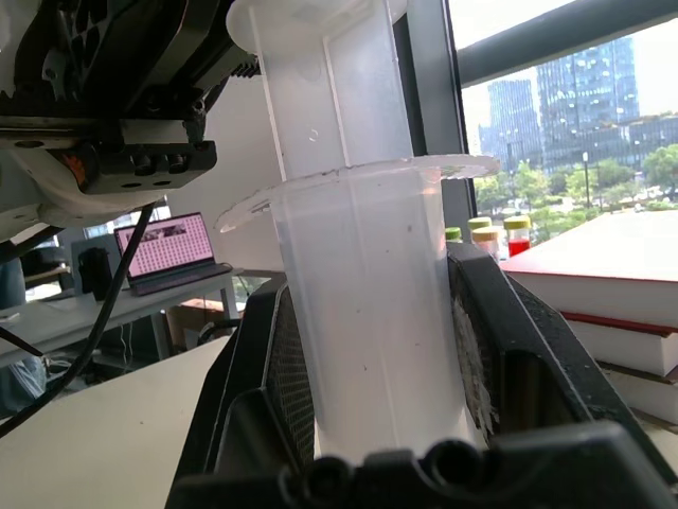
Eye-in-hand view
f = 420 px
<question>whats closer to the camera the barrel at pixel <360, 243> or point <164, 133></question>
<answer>The barrel at pixel <360, 243></answer>
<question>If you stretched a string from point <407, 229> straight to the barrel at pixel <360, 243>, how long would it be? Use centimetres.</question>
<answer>Approx. 0.9 cm</answer>
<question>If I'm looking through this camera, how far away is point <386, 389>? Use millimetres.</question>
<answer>Approx. 81 mm</answer>
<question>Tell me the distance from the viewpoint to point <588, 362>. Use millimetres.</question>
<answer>Approx. 60 mm</answer>
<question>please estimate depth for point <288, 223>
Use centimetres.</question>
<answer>Approx. 8.0 cm</answer>
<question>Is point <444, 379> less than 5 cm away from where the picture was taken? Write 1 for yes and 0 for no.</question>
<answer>0</answer>
